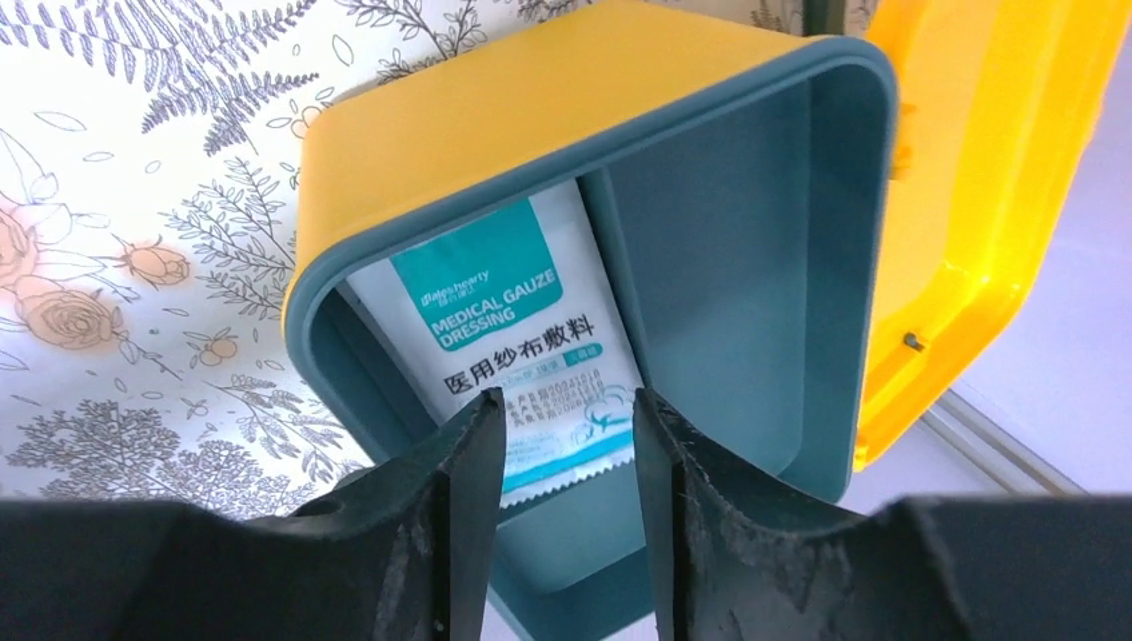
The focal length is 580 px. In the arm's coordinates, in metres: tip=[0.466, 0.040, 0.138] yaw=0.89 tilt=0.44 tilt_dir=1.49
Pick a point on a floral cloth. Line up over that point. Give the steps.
Floral cloth: pixel (167, 94)
Going straight down, the gripper lands at: (544, 355)
Gap right in the picture: about -0.092 m
Gap up in the picture: about 0.054 m
Picture right, in the arm's axes = (cos(yaw), sin(yaw)) = (cos(0.89), sin(0.89)) = (0.629, 0.777)
Picture up, in the arm's axes = (-sin(yaw), cos(yaw)) = (-0.777, 0.629)
Move = gap right * picture right + gap up * picture up = -0.092 * (0.629, 0.777) + 0.054 * (-0.777, 0.629) = (-0.100, -0.038) m
Target = tip + move = (0.466, 0.040) + (-0.100, -0.038) = (0.366, 0.002) m
Distance to move = sqrt((-0.100)^2 + (-0.038)^2) = 0.107 m
Lined up to begin with (within 0.02 m)? 0.107 >= 0.02, so no
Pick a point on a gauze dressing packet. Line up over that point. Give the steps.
Gauze dressing packet: pixel (489, 301)
Going straight down, the gripper lands at: (544, 355)
Gap right in the picture: about -0.013 m
Gap up in the picture: about 0.021 m
Picture right, in the arm's axes = (cos(yaw), sin(yaw)) = (cos(0.89), sin(0.89)) = (0.629, 0.777)
Picture up, in the arm's axes = (-sin(yaw), cos(yaw)) = (-0.777, 0.629)
Move = gap right * picture right + gap up * picture up = -0.013 * (0.629, 0.777) + 0.021 * (-0.777, 0.629) = (-0.024, 0.003) m
Target = tip + move = (0.466, 0.040) + (-0.024, 0.003) = (0.442, 0.043) m
Distance to move = sqrt((-0.024)^2 + 0.003^2) = 0.024 m
Lined up to begin with (within 0.02 m)? 0.024 >= 0.02, so no
